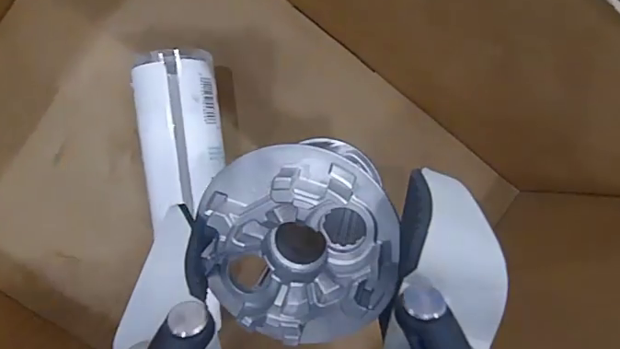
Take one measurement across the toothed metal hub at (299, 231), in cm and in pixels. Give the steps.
Physical span ≈ 5.1 cm
Edges: (289, 145), (312, 341)
Apparent span = √((312 − 289)² + (341 − 145)²) = 197 px
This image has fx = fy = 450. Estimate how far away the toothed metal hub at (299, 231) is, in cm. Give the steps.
Depth = focal length × physical span ÷ apparent span = 450 × 5.1 ÷ 197 = 11.6 cm
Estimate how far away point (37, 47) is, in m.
0.229
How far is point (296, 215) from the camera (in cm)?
10.9
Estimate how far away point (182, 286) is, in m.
0.096
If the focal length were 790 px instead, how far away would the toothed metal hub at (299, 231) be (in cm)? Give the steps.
Depth = focal length × physical span ÷ apparent span = 790 × 5.1 ÷ 197 = 20.5 cm
